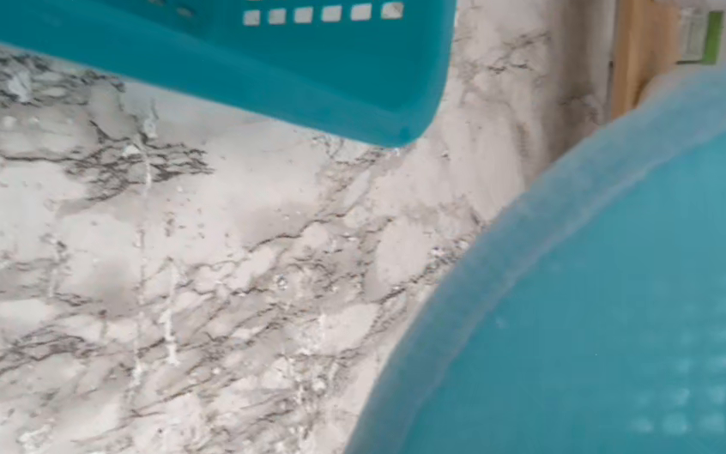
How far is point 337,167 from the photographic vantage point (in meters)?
0.339

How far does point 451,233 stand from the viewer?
0.452 m

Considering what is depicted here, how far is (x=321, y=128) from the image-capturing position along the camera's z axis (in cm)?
17.8

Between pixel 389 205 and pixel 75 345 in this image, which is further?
pixel 389 205

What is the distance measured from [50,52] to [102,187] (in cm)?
12.6

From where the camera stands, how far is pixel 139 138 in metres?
0.237

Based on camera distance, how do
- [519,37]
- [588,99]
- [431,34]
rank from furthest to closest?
[588,99] → [519,37] → [431,34]

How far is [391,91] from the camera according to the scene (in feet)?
0.715

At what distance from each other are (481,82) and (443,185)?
0.091m

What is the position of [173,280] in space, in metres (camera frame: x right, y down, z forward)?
(-0.088, 0.023, 0.259)

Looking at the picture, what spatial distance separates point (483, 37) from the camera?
17.99 inches

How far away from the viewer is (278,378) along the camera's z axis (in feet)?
1.054

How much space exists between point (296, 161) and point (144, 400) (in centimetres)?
13.5

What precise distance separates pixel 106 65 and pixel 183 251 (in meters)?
0.151

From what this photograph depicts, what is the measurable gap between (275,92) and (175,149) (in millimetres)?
110

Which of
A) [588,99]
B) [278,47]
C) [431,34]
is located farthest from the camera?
[588,99]

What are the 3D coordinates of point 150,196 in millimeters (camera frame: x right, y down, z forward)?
(-94, -13, 245)

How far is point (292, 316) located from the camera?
1.066 ft

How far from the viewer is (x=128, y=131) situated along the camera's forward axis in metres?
0.232

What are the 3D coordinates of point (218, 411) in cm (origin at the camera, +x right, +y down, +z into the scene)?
(-7.4, 8.7, 29.0)

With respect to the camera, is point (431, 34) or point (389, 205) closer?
point (431, 34)

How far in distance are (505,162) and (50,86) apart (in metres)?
0.388
